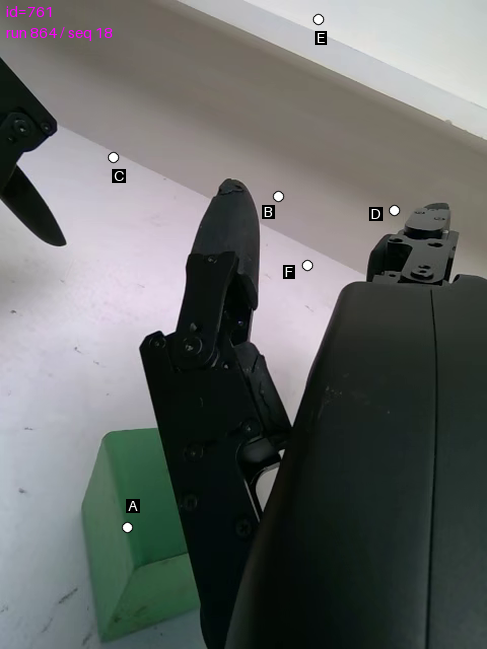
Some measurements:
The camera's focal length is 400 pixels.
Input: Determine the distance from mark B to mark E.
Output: About 260 millimeters
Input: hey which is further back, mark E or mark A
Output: Mark E
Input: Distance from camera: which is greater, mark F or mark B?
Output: Mark B
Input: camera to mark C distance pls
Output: About 630 millimeters
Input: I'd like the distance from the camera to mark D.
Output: About 652 millimeters
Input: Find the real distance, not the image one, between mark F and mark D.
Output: About 207 millimeters
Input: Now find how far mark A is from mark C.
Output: About 626 millimeters
